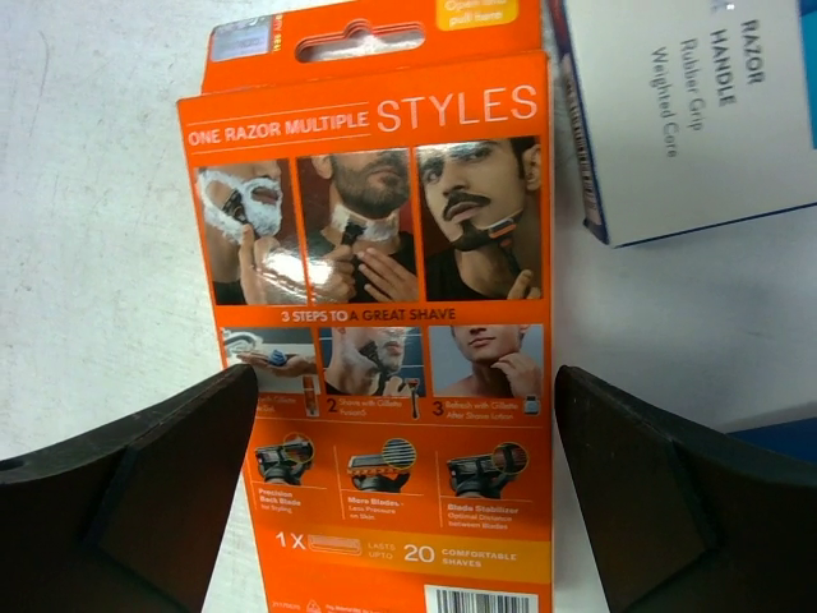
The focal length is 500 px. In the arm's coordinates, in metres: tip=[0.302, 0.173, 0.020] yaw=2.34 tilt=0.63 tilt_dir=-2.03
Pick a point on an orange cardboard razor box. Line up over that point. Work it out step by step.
Orange cardboard razor box: at (367, 139)
Going straight down, the gripper lands at: (396, 368)
Gap right in the image ≈ -0.005 m
Gap up in the image ≈ 0.064 m
Image right, in the arm's axes = (cos(yaw), sin(yaw)) = (cos(2.34), sin(2.34)) = (-0.696, 0.718)
Image up, in the arm's axes = (-sin(yaw), cos(yaw)) = (-0.718, -0.696)
Move = gap right × image right + gap up × image up = -0.005 × (-0.696, 0.718) + 0.064 × (-0.718, -0.696) = (-0.042, -0.048) m
Target = tip + move = (0.302, 0.173) + (-0.042, -0.048) = (0.260, 0.125) m
Length of the move = √((-0.042)² + (-0.048)²) = 0.064 m
Lined up before the move (within 0.02 m)? 0.064 ≥ 0.02, so no
